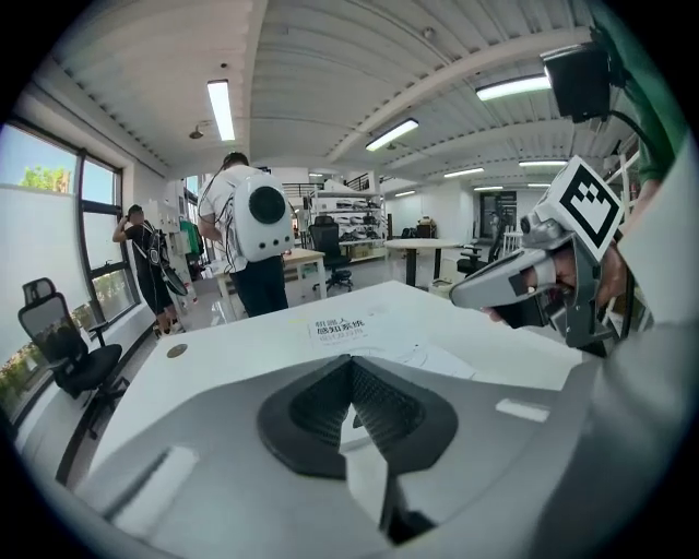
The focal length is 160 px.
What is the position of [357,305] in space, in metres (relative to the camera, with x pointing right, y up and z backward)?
(0.033, -0.082, -0.452)

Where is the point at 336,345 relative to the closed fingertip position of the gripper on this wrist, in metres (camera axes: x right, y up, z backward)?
(-0.025, -0.079, -0.186)

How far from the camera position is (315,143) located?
2.728m

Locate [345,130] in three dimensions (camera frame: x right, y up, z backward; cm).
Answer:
(-0.4, 261.2, -236.7)

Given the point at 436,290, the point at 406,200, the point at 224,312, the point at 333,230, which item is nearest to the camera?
the point at 436,290

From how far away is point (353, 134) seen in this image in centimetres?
252.7

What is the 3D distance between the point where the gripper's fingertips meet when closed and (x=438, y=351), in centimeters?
23.1

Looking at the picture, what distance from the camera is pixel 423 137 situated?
255.9cm

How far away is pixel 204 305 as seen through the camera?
228.5 cm

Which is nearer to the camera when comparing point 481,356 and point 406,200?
point 481,356

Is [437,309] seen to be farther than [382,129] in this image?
No

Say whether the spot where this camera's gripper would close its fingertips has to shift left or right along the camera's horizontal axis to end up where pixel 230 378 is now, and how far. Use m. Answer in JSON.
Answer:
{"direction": "left", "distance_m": 0.199}

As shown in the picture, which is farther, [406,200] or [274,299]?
[406,200]

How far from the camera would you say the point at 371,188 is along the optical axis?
4.365m

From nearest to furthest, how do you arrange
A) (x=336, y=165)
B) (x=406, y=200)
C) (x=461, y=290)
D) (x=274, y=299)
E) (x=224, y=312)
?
(x=461, y=290) → (x=274, y=299) → (x=224, y=312) → (x=336, y=165) → (x=406, y=200)

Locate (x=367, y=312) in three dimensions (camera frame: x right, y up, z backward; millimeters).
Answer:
(55, -94, -406)

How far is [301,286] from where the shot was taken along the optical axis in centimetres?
253.7

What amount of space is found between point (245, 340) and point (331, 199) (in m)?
4.117

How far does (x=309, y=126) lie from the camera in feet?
6.965

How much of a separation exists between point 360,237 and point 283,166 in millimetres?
2588

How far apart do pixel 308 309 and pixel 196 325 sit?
2.322 metres

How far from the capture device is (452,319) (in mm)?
343

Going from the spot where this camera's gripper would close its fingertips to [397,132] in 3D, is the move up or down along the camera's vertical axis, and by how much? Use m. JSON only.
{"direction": "up", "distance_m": 2.423}

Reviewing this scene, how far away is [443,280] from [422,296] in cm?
144.1

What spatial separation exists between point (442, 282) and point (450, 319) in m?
1.511

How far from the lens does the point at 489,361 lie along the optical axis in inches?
8.14

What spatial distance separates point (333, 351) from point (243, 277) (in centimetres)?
90.2
